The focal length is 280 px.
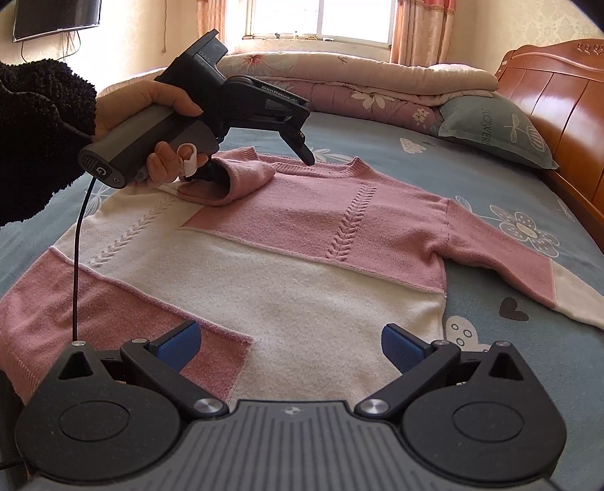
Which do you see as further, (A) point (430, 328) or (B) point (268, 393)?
(A) point (430, 328)

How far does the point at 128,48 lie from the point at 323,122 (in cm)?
215.4

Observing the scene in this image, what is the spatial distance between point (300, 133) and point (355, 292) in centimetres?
15.9

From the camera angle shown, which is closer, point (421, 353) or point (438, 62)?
point (421, 353)

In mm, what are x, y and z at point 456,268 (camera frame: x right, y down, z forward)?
(182, 10, 275)

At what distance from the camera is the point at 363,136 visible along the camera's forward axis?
0.65 m

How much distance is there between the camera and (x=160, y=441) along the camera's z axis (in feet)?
0.14

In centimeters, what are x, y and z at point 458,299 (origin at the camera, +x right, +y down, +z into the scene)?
(16.6, 3.9, 24.4)

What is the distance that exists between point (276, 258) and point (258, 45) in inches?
106.99

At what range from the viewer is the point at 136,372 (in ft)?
0.23

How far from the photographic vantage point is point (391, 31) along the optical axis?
1735mm

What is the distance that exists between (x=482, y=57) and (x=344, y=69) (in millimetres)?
1727

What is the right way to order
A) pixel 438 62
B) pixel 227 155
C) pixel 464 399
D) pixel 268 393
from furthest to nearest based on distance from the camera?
1. pixel 438 62
2. pixel 227 155
3. pixel 268 393
4. pixel 464 399

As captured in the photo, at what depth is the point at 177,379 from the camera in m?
0.07

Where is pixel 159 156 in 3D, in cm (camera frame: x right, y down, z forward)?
(-10.0, -7.8, 18.7)

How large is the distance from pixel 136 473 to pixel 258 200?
1.091 feet

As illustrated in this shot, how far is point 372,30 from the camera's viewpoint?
1.82 meters

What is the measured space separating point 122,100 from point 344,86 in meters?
0.90

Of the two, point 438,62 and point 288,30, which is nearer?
point 438,62

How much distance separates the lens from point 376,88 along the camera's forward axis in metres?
0.82

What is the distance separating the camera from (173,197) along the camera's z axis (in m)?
0.35

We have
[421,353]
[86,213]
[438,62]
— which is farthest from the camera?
[438,62]

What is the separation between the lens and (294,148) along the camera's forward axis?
0.27 m
